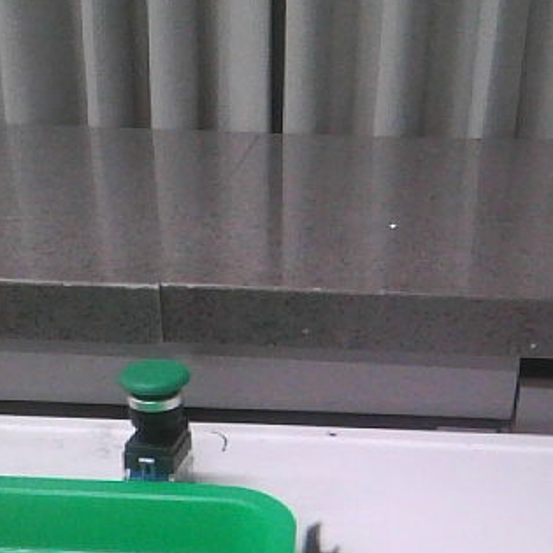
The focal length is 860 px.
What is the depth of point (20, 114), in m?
1.118
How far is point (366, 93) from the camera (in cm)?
110.4
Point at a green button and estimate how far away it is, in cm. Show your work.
Location: (144, 378)
Opposite edges: (120, 380), (188, 380)
Apparent size = 188 - 120 = 68 px
True size ≈ 3.5 cm
Depth = focal length · true size / apparent size = 860 · 3.5 / 68 = 44.3 cm
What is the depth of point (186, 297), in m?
0.525
